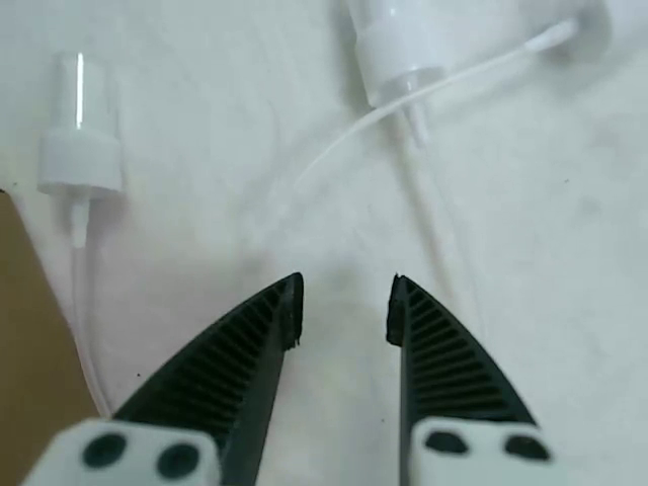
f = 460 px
Input: Which one is farther, camera-wise: the spot at x=222, y=406 or the spot at x=536, y=306?
Output: spot at x=536, y=306
Input: Estimate depth: the spot at x=87, y=97. (Unit: centimetres) Leave out the unit.
Output: 14.3
Input: Please report the distance between the lens and the spot at x=373, y=162. (Unit: centimetres) Leave out the unit.
Output: 15.0
